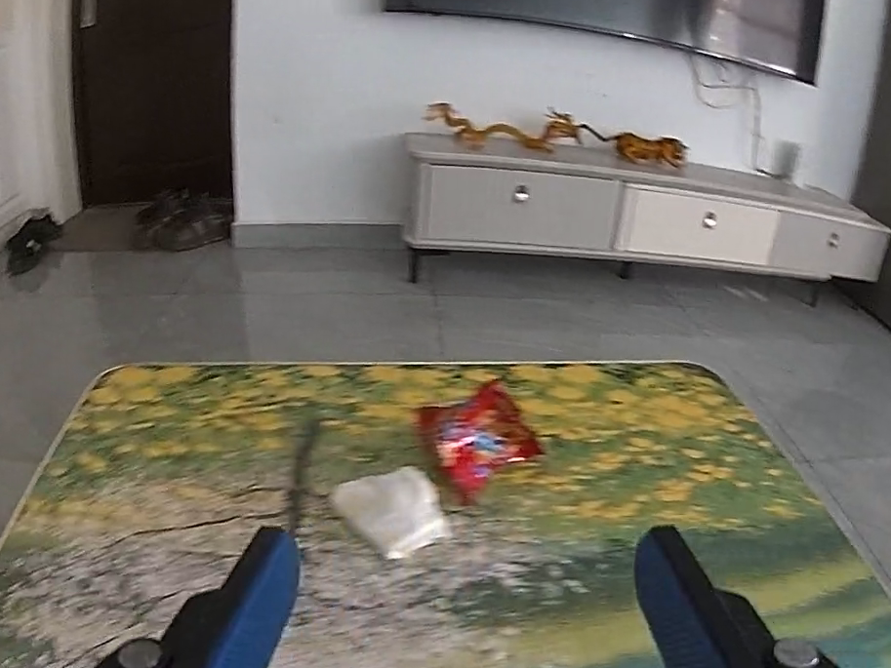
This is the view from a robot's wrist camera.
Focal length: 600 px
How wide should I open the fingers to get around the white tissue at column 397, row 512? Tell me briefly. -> Maybe 5.7cm.
